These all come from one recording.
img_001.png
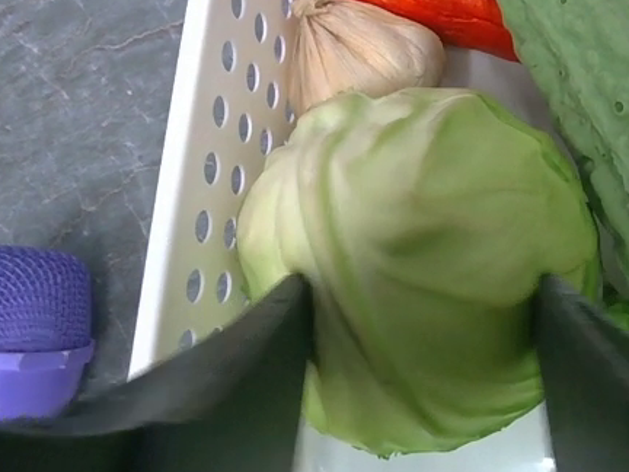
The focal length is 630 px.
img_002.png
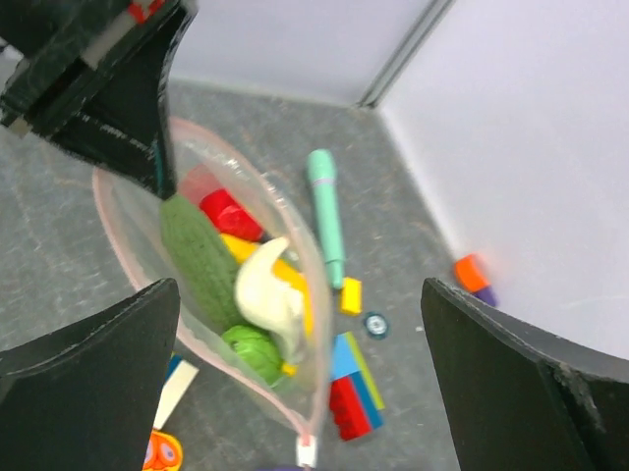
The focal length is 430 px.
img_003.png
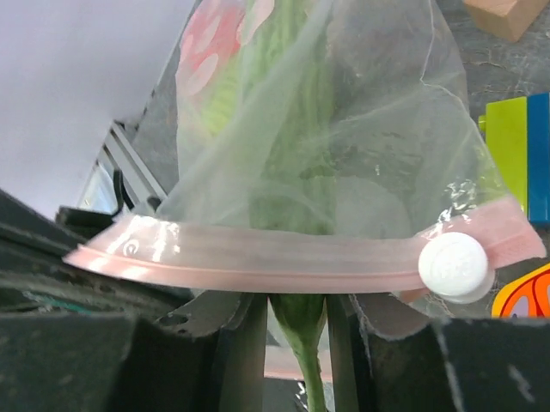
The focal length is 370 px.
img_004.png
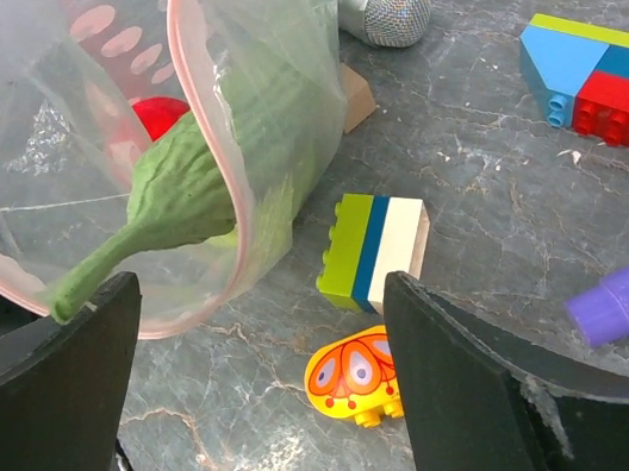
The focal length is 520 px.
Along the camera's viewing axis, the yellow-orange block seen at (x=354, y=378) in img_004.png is 27.2 cm out.
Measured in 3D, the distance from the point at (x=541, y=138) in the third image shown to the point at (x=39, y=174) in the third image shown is 65.3 cm.
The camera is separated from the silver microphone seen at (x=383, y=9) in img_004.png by 35.4 cm.
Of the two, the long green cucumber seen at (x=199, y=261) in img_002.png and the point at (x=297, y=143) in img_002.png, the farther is the point at (x=297, y=143) in img_002.png.
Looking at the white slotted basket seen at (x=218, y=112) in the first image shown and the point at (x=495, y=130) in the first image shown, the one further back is the white slotted basket seen at (x=218, y=112) in the first image shown.
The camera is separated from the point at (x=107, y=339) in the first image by 24.6 cm.
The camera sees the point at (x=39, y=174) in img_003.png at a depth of 59.9 cm.
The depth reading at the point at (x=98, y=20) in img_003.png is 52.3 cm.
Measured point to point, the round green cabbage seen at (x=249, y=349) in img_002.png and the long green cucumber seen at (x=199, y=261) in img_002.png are 7.3 cm apart.
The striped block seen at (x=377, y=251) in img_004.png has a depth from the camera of 29.7 cm.
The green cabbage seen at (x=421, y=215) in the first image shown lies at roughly 12.6 cm from the camera.
